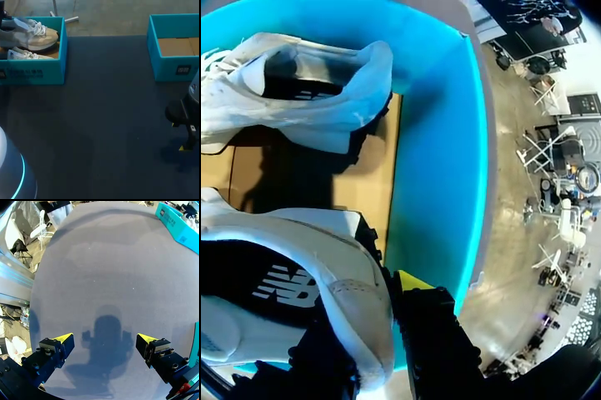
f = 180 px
Prompt: please estimate depth for pixel column 520, row 282
Tell me briefly.
Response: About 216.9 centimetres from the camera.

Prompt: Estimate how far from the lens the box at pixel column 441, row 166 is. Tell me briefly.
Response: 14.3 centimetres, roughly.

Prompt: Estimate the camera's range to pixel column 528, row 158. Tell me briefly.
Response: Depth: 181.0 centimetres.

Prompt: Is the camera closer to pixel column 523, row 181 than to pixel column 318, row 151? True or false?
Response: False.

Prompt: Tell me how far into the scene pixel column 344, row 256 sits, measured from the camera. Tell me briefly.
Response: About 7.9 centimetres from the camera.

Prompt: what is distance of pixel column 368, row 130 to the camera
Answer in a sentence.
Response: That's 20.6 centimetres.

